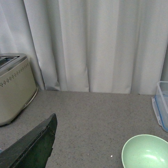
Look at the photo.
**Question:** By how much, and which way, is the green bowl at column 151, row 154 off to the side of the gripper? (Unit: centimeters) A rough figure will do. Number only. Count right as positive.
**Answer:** 13

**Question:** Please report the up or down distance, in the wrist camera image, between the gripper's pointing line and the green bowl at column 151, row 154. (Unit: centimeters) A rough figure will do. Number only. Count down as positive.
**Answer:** 27

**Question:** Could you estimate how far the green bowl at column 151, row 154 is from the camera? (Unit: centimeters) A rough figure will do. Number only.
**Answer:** 37

